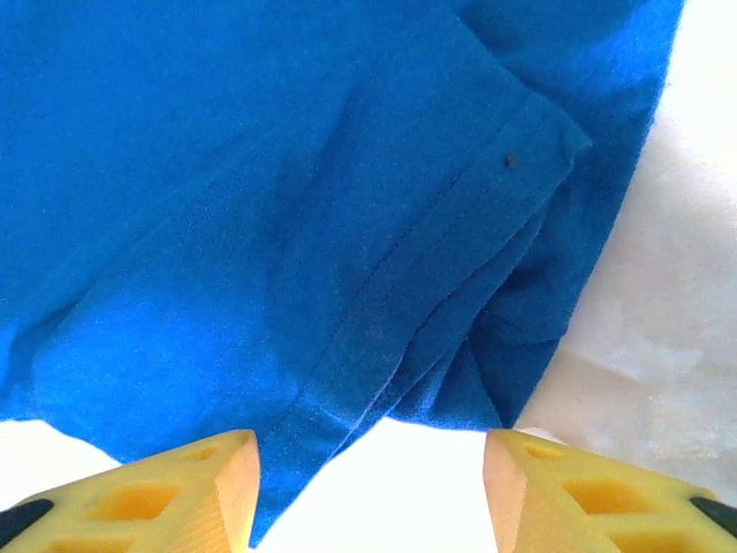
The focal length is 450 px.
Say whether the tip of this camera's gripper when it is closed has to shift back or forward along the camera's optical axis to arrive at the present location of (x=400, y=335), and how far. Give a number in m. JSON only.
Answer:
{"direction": "forward", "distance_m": 0.028}

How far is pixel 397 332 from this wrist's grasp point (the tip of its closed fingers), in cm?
3.6

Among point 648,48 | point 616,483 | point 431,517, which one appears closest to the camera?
point 616,483

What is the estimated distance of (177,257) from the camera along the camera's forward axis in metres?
0.135

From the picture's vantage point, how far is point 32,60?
0.173 metres

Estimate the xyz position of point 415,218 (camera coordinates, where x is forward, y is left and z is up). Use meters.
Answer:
(0.118, -0.012, 0.016)

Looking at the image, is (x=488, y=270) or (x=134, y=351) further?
(x=134, y=351)

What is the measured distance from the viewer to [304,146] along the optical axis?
0.125m

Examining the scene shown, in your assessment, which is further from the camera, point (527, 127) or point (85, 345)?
point (85, 345)

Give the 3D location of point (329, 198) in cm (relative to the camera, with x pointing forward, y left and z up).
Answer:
(12.3, 1.1, 2.2)

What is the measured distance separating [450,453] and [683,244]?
83mm

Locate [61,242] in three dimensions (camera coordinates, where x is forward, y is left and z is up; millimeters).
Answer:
(171, 117, 15)

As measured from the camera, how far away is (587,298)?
0.119m

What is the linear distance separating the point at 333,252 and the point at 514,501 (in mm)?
73

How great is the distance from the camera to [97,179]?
0.165 metres

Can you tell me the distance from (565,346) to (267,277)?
0.085 metres

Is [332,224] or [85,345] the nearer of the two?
[332,224]

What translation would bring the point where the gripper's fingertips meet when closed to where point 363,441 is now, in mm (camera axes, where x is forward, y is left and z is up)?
(47, 2, -14)

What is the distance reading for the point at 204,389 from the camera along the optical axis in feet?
0.469

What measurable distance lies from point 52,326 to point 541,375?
0.163 meters

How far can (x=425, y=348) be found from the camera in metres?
0.122

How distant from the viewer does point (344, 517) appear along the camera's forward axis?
144 millimetres

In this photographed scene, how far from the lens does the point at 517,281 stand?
0.396ft

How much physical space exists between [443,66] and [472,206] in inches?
1.54

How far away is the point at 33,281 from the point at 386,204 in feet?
0.471

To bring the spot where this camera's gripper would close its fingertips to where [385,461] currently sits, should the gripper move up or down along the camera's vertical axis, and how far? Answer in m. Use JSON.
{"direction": "down", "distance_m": 0.020}

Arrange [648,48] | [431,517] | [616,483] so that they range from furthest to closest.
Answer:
[431,517], [648,48], [616,483]
